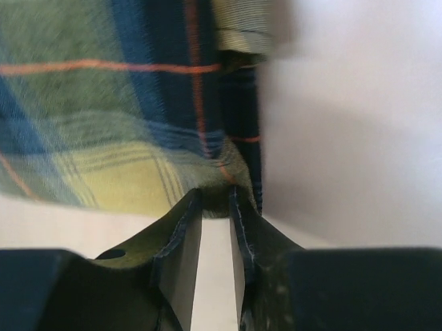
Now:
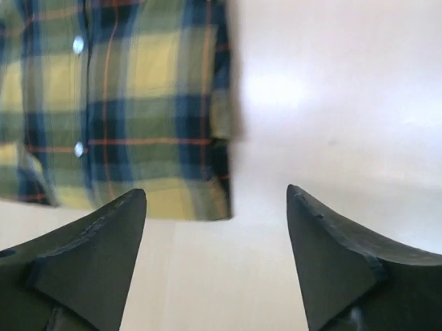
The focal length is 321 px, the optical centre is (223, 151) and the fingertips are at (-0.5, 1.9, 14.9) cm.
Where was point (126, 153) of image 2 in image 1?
[12, 97]
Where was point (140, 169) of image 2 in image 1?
[55, 129]
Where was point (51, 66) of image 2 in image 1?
out of view
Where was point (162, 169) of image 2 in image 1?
[104, 128]
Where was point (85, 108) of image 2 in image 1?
out of view
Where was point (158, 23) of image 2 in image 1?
out of view
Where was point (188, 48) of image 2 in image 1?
out of view
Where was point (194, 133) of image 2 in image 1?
[172, 49]
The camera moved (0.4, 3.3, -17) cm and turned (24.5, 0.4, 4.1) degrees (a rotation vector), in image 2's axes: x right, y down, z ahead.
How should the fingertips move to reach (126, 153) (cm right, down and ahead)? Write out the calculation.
Same point in image 1: (12, 97)
Lens distortion: small
Without the rotation = (12, 97) rotated by (-24.5, -0.4, -4.1) degrees = (4, 253)
Parallax in x = 4 - 126 = -122 px
Pixels from centre = 4 - 223 = -219 px
Depth = (focal length * move right - pixels from centre * move ahead) / parallax = (321 * 0.4 - (-219) * (-17)) / (-122) = (128.4 - 3723) / (-122) = -3594.6 / (-122) = 29.5 cm
Right of the camera = (x - centre x) * depth / focal length = (126 - 223) * 29.5 / 321 = -8.9 cm
Down from the camera = (y - centre y) * depth / focal length = (153 - 151) * 29.5 / 321 = 0.2 cm
From the fingertips = (right, down, depth) - fingertips = (-8.9, 0.2, 29.5) - (-0.5, 1.9, 14.9) = (-8.4, -1.7, 14.6) cm
Between the fingers? no
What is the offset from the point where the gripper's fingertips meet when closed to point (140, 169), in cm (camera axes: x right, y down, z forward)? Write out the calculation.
Same point in image 1: (55, 129)
Lens distortion: small
Without the rotation = (55, 129) rotated by (-24.5, -0.4, -4.1) degrees = (43, 285)
Parallax in y = 285 - 169 = 116 px
Pixels from centre = 285 - 151 = 134 px
Depth = (focal length * move down - pixels from centre * move ahead) / parallax = (321 * 3.3 - 134 * (-17)) / 116 = (1059.3 - (-2278)) / 116 = 3337.3 / 116 = 28.8 cm
Right of the camera = (x - centre x) * depth / focal length = (140 - 223) * 28.8 / 321 = -7.4 cm
Down from the camera = (y - centre y) * depth / focal length = (169 - 151) * 28.8 / 321 = 1.6 cm
From the fingertips = (right, down, depth) - fingertips = (-7.4, 1.6, 28.8) - (-0.5, 1.9, 14.9) = (-6.9, -0.3, 13.9) cm
Between the fingers? no
